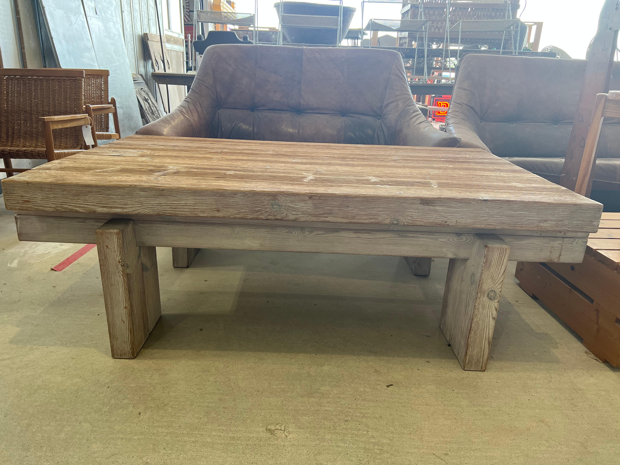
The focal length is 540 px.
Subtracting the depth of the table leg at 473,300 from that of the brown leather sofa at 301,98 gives 0.91 meters.
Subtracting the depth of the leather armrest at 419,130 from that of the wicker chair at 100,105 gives 0.86 meters.
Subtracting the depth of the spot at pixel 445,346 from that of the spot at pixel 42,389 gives -0.20 meters.
